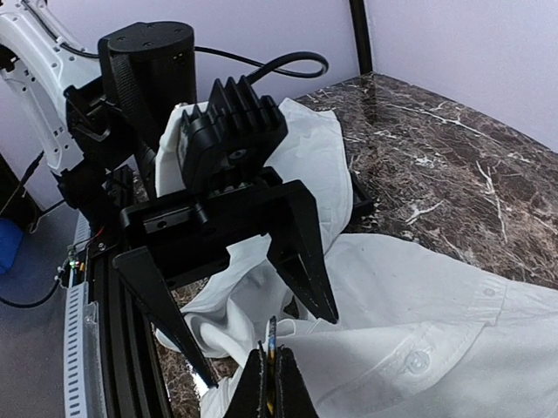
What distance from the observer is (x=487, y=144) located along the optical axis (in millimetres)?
421

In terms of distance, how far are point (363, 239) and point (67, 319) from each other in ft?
1.397

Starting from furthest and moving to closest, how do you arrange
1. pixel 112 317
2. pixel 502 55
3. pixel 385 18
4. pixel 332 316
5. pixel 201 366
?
pixel 385 18 > pixel 502 55 > pixel 112 317 > pixel 332 316 > pixel 201 366

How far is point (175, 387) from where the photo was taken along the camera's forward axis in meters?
0.266

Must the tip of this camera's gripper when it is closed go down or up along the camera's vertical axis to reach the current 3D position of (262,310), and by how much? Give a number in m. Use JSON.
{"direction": "down", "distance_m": 0.037}

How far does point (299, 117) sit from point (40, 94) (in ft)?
1.547

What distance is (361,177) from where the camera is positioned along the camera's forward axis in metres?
0.439

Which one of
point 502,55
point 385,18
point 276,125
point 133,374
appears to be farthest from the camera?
point 385,18

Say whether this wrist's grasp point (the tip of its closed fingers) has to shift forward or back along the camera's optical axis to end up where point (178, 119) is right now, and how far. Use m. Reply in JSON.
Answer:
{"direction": "forward", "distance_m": 0.019}

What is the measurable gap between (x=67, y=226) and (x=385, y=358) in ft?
2.091

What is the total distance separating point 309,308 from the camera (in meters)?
0.180

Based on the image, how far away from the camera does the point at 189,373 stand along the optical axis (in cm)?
27.6

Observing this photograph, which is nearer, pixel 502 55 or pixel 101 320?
pixel 101 320

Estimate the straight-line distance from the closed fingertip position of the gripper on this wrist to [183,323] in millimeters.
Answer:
58

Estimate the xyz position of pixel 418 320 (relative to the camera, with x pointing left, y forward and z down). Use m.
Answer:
(-0.143, 0.253, 0.107)

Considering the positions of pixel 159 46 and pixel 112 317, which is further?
pixel 112 317

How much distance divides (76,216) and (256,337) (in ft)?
1.766

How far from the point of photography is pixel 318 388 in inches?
8.27

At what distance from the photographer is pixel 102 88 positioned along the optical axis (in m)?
0.225

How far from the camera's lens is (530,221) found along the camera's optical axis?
293 mm

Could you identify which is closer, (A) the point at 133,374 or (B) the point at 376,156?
(A) the point at 133,374

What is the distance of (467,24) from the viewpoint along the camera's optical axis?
0.428 m

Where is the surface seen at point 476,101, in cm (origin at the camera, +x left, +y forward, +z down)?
(-43.6, 50.3, -23.1)

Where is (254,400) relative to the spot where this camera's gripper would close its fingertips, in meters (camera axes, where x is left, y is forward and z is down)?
(0.005, -0.030, -0.005)

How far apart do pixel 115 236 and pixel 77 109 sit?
312 millimetres

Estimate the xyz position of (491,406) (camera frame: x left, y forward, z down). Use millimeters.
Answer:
(-193, 172, 172)

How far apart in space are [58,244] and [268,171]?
551mm
